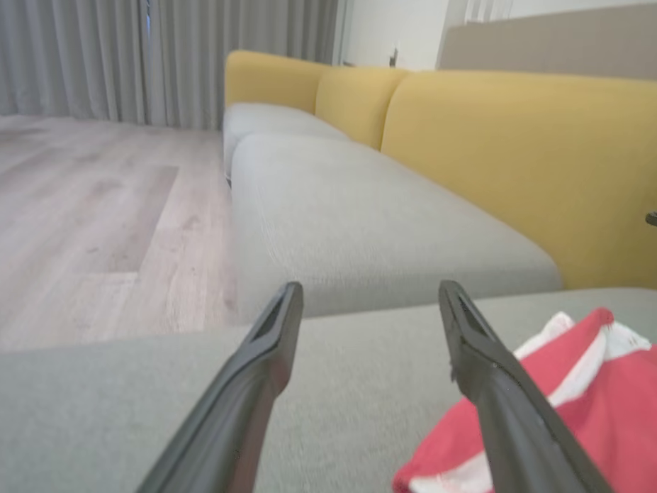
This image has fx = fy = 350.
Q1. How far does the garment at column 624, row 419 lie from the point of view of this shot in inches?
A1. about 7.7 in

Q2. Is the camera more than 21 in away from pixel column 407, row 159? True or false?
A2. true

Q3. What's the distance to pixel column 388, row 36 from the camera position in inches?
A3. about 83.7 in

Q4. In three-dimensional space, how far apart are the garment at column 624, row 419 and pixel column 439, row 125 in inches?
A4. about 41.7 in

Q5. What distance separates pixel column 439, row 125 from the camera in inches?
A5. about 43.7 in

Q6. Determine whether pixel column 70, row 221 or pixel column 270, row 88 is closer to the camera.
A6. pixel column 70, row 221

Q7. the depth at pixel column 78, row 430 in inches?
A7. about 7.8 in

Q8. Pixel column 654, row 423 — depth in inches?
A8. about 7.4 in

